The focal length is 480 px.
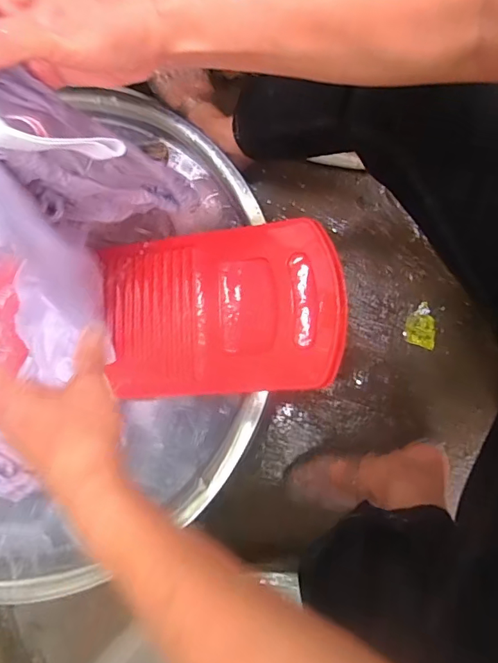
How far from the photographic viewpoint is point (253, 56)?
0.927 ft

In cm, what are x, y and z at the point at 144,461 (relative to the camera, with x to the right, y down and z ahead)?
(-12.2, 14.8, 65.5)

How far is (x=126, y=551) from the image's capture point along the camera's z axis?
286 millimetres

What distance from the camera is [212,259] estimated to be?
593 millimetres

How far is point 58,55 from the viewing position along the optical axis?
0.247 metres

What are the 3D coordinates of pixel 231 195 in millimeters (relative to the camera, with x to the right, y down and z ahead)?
(-20, -200, 652)

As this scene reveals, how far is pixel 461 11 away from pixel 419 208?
262 millimetres

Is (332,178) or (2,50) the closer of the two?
(2,50)

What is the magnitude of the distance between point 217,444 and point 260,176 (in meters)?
0.436

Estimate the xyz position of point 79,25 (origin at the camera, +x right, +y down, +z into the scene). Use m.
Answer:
(-0.091, -0.167, 0.240)

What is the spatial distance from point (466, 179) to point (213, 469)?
44.8 cm

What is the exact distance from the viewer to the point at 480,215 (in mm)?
469

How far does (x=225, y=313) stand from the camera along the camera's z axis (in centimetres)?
59.0

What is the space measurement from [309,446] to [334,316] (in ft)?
0.872

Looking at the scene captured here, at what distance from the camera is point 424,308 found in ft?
2.417

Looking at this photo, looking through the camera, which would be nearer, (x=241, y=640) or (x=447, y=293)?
(x=241, y=640)

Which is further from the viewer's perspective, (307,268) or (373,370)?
(373,370)

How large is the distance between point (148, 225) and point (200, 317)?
0.570 feet

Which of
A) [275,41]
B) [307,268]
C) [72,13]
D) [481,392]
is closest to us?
[72,13]

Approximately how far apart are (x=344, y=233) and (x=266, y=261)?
241mm

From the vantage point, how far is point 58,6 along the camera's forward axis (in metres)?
0.235

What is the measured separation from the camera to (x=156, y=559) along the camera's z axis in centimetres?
27.9

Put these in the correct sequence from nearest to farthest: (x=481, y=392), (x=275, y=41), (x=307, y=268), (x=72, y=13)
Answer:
(x=72, y=13)
(x=275, y=41)
(x=307, y=268)
(x=481, y=392)
